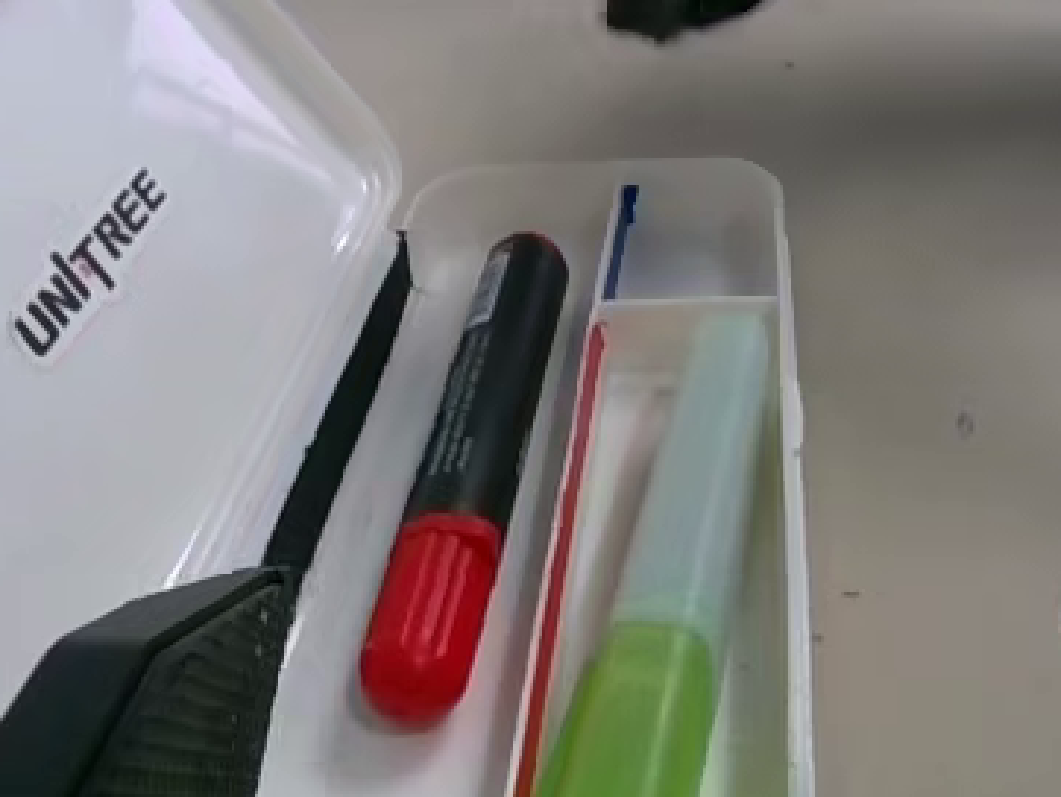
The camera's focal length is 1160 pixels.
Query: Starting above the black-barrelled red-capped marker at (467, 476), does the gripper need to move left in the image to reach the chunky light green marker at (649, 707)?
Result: no
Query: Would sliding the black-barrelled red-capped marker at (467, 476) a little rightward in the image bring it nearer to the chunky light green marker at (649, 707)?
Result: yes
